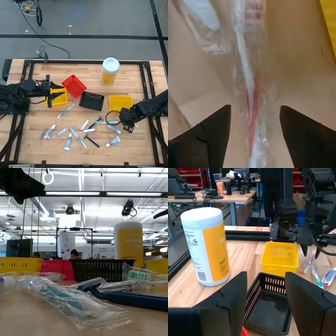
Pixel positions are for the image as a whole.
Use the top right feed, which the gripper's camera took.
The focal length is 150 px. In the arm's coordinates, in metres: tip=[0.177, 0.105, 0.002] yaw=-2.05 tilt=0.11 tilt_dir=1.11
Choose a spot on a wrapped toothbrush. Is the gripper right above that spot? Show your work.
Wrapped toothbrush: at (252, 101)
Spot straight below the gripper: (259, 101)
Offset right in the image: about -0.006 m
Offset up in the image: about 0.000 m
Image right, in the arm's axes = (cos(yaw), sin(yaw)) = (cos(-2.05), sin(-2.05)) = (-0.461, -0.887)
Image up, in the arm's axes = (-sin(yaw), cos(yaw)) = (0.887, -0.461)
Move = offset right * image right + offset up * image up = -0.006 * (-0.461, -0.887) + 0.000 * (0.887, -0.461) = (0.003, 0.005) m
New position = tip + move = (0.177, 0.105) + (0.003, 0.005) = (0.180, 0.110) m
Distance to move = sqrt(0.003^2 + 0.005^2) = 0.006 m
Lined up (within 0.02 m)? 0.006 < 0.02, so yes
